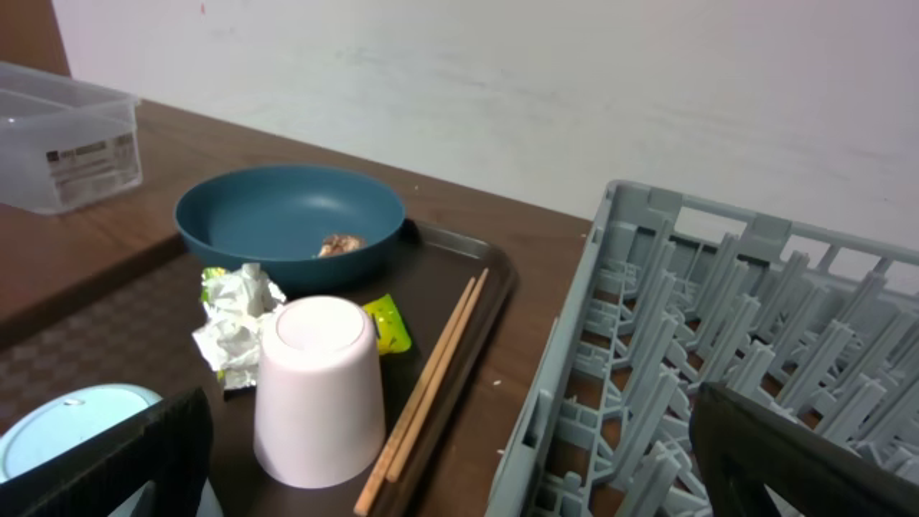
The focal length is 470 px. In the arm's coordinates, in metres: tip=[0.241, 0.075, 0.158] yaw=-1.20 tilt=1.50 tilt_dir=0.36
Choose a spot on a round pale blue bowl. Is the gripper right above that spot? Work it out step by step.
Round pale blue bowl: pixel (260, 214)
Where the gripper would land: below the picture
Offset right in the picture ≈ -0.189 m
Offset up in the picture ≈ 0.367 m
Picture right, in the arm's axes = (cos(yaw), sin(yaw)) = (cos(-1.20), sin(-1.20)) = (0.362, -0.932)
Picture up, in the arm's axes = (-sin(yaw), cos(yaw)) = (0.932, 0.362)
Move = offset right × picture right + offset up × picture up = -0.189 × (0.362, -0.932) + 0.367 × (0.932, 0.362) = (0.274, 0.309) m
New position = tip + move = (0.241, 0.075) + (0.274, 0.309) = (0.515, 0.384) m
Distance to move = √(0.274² + 0.309²) = 0.413 m
Lined up (within 0.02 m)? 0.413 ≥ 0.02, so no
